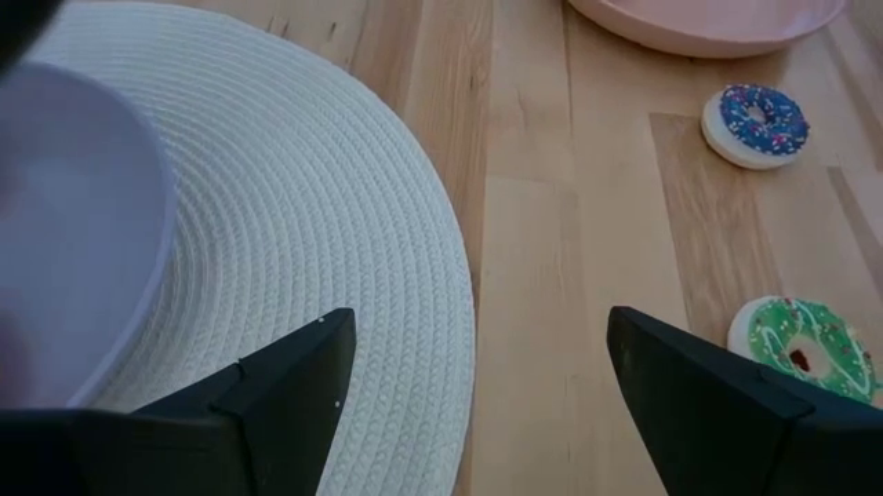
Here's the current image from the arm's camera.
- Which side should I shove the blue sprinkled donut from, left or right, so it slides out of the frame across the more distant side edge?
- Right
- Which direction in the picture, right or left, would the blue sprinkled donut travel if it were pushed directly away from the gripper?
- Right
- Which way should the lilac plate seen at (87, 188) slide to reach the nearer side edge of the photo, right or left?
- Left
